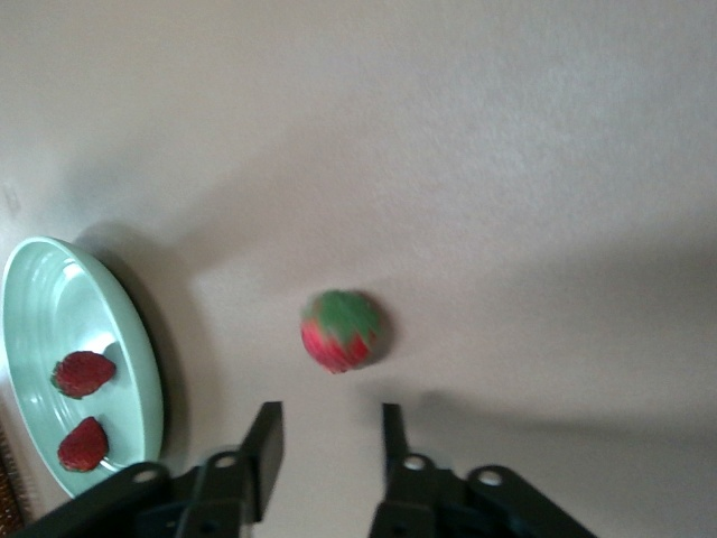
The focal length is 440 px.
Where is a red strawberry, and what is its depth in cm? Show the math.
Position in the image: (83, 448)
Endpoints: (70, 433), (99, 462)
Apparent size = √((99 - 70)² + (462 - 433)²) = 41 px
Physical size ≈ 2.9 cm
Distance = focal length × physical size / apparent size = 440 × 2.9 / 41 = 31.1 cm
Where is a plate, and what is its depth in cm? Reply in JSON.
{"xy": [65, 305], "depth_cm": 32.2}
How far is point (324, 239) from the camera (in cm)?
18.7
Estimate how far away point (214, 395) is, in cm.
24.6
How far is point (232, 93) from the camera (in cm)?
20.4
